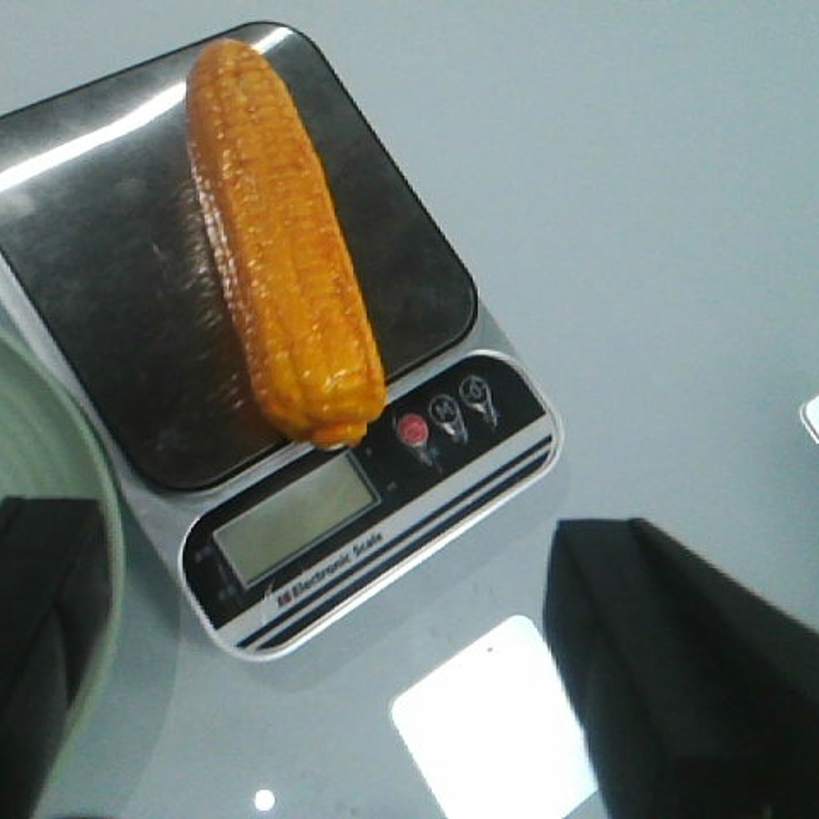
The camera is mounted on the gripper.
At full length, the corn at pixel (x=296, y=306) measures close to 0.135 metres.
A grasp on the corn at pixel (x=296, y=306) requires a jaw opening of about 0.039 metres.
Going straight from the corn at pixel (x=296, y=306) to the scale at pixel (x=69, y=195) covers 0.092 metres.
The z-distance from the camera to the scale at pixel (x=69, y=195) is 0.274 metres.
